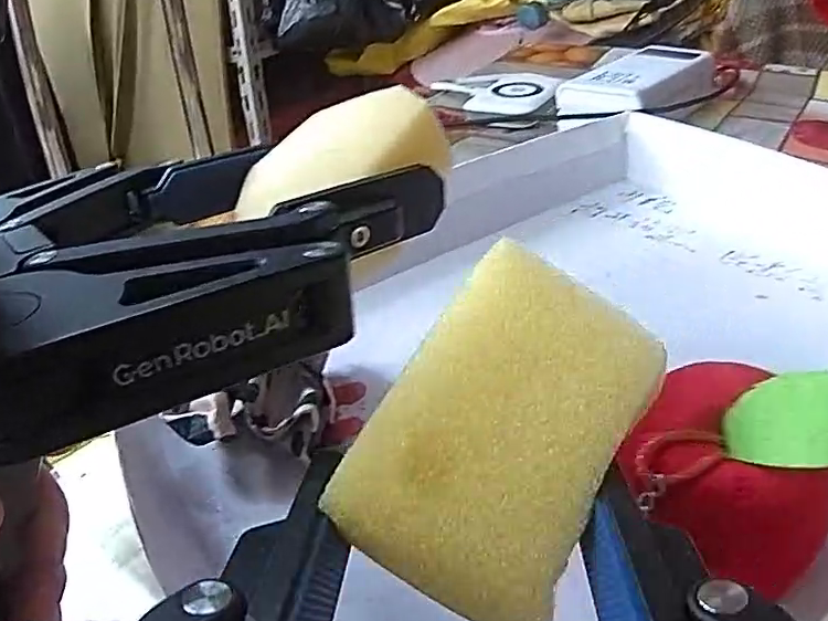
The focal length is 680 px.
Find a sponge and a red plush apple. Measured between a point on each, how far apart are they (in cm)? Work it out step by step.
Sponge: at (468, 483), depth ~ 10.5 cm
Red plush apple: at (756, 523), depth ~ 13.1 cm
Difference across the image ~ 6.5 cm
Depth difference = 13.1 - 10.5 = 2.6 cm
Straight-line distance = sqrt(difference across the image**2 + depth difference**2) = sqrt(6.5**2 + 2.6**2) = 7.0 cm
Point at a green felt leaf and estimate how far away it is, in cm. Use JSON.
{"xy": [799, 419], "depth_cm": 13.7}
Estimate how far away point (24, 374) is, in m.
0.088
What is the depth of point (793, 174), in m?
0.296
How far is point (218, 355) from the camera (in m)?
0.111
